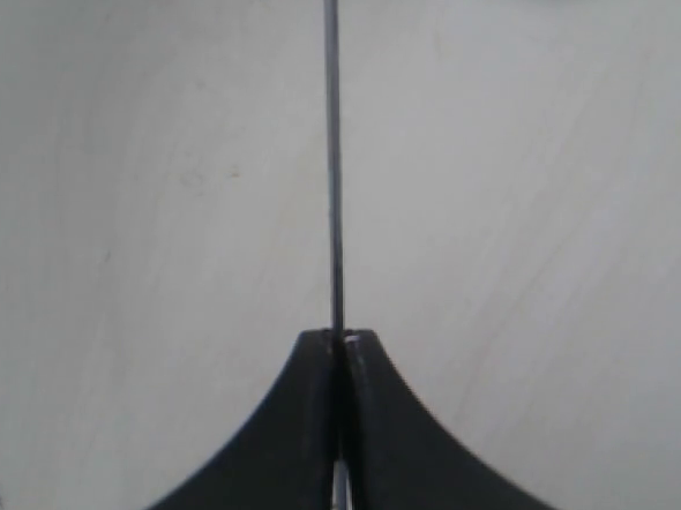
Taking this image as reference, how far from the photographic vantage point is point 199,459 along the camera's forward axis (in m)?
0.219

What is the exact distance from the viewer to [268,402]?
8.9 centimetres

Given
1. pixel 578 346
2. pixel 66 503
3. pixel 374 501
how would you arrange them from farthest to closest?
pixel 66 503 > pixel 578 346 > pixel 374 501

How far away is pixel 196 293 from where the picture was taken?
20.1 cm

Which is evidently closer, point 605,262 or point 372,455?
point 372,455

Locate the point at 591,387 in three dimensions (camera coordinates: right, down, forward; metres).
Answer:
(0.089, 0.047, 0.208)

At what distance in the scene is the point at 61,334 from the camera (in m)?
0.207

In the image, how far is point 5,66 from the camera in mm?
182

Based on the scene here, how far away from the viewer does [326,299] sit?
201 millimetres

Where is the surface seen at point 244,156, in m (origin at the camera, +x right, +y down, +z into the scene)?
(-0.032, -0.033, 0.188)

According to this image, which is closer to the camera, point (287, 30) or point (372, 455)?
point (372, 455)

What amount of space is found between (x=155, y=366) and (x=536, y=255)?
0.461ft

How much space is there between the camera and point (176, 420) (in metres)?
0.215

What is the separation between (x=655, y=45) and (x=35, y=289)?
0.728 ft

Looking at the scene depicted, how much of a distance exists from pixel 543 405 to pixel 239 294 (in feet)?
0.380

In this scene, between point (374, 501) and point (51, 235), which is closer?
point (374, 501)

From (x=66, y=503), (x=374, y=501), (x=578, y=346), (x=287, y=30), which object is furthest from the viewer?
(x=66, y=503)

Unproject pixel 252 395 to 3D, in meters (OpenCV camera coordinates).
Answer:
(-0.032, 0.051, 0.211)

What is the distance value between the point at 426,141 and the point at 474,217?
3.1cm

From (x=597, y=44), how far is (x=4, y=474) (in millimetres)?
261

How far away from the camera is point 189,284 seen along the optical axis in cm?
20.0

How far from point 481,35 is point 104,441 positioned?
0.196 metres

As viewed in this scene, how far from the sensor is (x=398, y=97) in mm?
182
